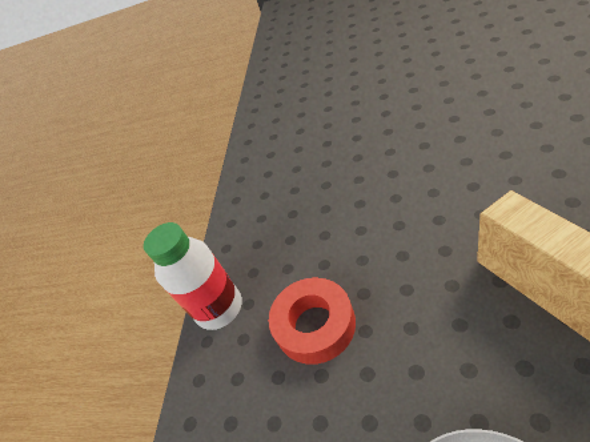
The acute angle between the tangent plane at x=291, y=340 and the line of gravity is 89°.
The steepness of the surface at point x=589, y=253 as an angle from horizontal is 0°.
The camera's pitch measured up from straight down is 45°.
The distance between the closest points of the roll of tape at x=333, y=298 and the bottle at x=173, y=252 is 0.038 metres.
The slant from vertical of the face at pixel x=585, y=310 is 0°.
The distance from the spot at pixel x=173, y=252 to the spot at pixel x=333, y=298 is 0.121 metres.
